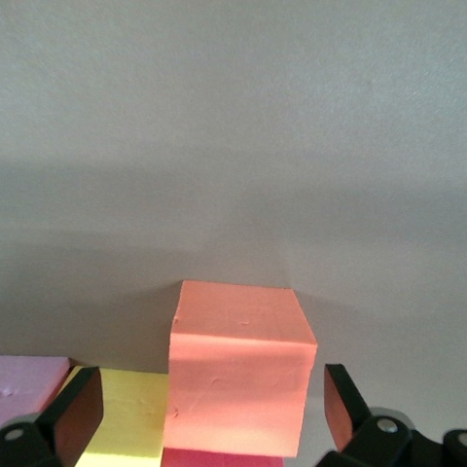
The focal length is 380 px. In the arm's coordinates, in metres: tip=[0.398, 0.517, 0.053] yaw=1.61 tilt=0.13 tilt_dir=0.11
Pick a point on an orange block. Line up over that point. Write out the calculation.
Orange block: pixel (239, 366)
Where the gripper would land: (214, 372)
Gap right in the picture ≈ 0.011 m
Gap up in the picture ≈ 0.009 m
Picture right, in the arm's axes = (cos(yaw), sin(yaw)) = (cos(1.61), sin(1.61)) = (-0.039, 0.999)
Picture up, in the arm's axes = (-sin(yaw), cos(yaw)) = (-0.999, -0.039)
Move = gap right · picture right + gap up · picture up = 0.011 · (-0.039, 0.999) + 0.009 · (-0.999, -0.039) = (-0.009, 0.011) m
New position = tip + move = (0.398, 0.517) + (-0.009, 0.011) = (0.389, 0.528) m
Distance to move = √((-0.009)² + 0.011²) = 0.014 m
Lined up already (within 0.02 m)? 0.014 < 0.02, so yes
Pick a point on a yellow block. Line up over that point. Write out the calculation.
Yellow block: pixel (125, 413)
Where the gripper would land: (214, 372)
Gap right in the picture ≈ -0.046 m
Gap up in the picture ≈ -0.034 m
Picture right, in the arm's axes = (cos(yaw), sin(yaw)) = (cos(1.61), sin(1.61)) = (-0.039, 0.999)
Picture up, in the arm's axes = (-sin(yaw), cos(yaw)) = (-0.999, -0.039)
Move = gap right · picture right + gap up · picture up = -0.046 · (-0.039, 0.999) + (-0.034) · (-0.999, -0.039) = (0.036, -0.045) m
New position = tip + move = (0.398, 0.517) + (0.036, -0.045) = (0.434, 0.472) m
Distance to move = √(0.036² + (-0.045)²) = 0.058 m
Lined up already (within 0.02 m)? 0.058 ≥ 0.02, so no
